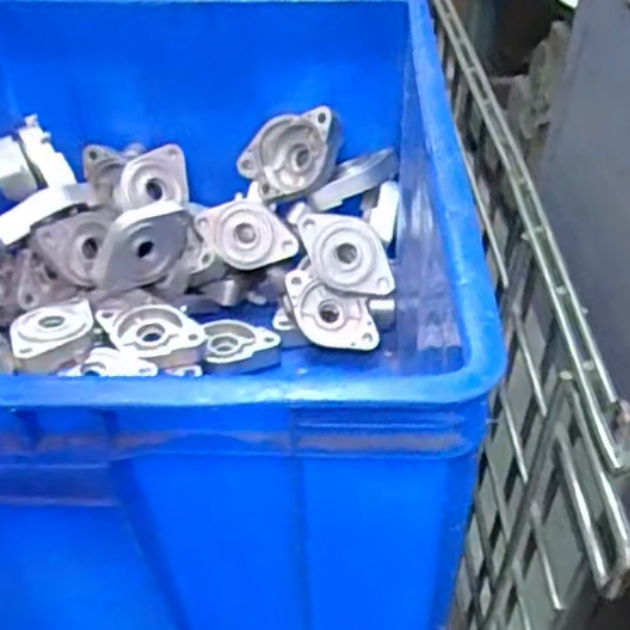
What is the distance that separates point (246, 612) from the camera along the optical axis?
423 millimetres

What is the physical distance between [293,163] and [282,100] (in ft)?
0.29

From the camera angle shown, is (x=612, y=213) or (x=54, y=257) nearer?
(x=612, y=213)

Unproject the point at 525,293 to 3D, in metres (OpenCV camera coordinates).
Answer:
(0.117, -0.012, 0.432)

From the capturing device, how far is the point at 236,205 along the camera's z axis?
76.3 centimetres

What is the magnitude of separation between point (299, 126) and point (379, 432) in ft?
1.61

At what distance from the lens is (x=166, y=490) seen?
337 mm

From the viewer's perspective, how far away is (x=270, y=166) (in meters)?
0.76

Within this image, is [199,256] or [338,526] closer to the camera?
[338,526]

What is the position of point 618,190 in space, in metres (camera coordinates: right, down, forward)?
(0.177, -0.072, 0.450)

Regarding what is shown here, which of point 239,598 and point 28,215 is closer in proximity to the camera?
point 239,598

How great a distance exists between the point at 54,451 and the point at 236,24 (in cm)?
55.5

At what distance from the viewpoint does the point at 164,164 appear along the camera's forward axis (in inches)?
29.54

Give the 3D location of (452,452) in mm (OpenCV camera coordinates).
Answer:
(57, 57, 317)

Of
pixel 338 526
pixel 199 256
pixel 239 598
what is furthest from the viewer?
pixel 199 256

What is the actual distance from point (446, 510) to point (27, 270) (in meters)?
0.49

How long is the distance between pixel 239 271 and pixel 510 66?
59.88 inches

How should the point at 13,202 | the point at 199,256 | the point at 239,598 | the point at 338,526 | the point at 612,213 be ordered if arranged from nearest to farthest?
1. the point at 338,526
2. the point at 239,598
3. the point at 612,213
4. the point at 13,202
5. the point at 199,256

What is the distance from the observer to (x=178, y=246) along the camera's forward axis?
0.74 m

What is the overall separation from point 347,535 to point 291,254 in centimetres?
43.0

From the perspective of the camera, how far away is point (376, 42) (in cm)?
75.1

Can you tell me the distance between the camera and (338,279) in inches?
28.87

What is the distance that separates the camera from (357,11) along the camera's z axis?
73.7cm
